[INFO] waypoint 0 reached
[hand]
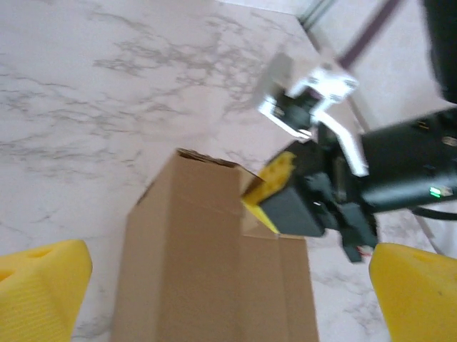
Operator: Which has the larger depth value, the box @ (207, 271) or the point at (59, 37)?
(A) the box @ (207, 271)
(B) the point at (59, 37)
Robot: B
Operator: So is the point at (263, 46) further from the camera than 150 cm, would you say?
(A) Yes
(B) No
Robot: B
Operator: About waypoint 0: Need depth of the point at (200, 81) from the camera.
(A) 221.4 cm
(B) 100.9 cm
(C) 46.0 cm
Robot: C
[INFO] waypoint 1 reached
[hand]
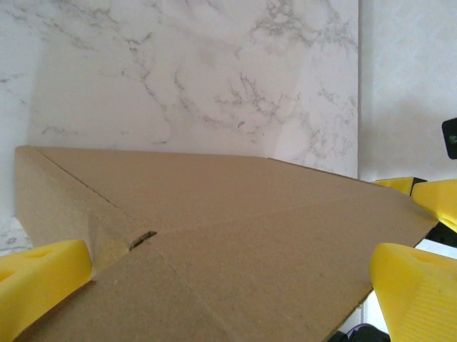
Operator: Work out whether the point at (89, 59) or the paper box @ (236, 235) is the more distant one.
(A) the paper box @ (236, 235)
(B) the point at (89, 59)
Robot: B
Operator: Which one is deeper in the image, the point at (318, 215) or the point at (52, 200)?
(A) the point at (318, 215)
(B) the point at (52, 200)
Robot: A
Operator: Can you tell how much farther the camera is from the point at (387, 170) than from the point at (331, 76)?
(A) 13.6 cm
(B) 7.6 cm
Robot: A
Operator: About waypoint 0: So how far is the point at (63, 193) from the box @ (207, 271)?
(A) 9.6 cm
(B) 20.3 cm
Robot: B
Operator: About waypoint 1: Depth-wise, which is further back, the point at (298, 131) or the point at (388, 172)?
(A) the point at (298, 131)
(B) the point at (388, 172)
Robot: B
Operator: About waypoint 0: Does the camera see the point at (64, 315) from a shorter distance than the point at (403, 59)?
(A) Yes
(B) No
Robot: A
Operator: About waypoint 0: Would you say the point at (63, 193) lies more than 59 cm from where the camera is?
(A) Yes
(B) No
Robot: B
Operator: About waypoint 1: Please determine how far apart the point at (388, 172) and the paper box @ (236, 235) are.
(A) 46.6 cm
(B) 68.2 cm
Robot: B
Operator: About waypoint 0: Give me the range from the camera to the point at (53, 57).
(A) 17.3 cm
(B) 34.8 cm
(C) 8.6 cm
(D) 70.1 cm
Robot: B
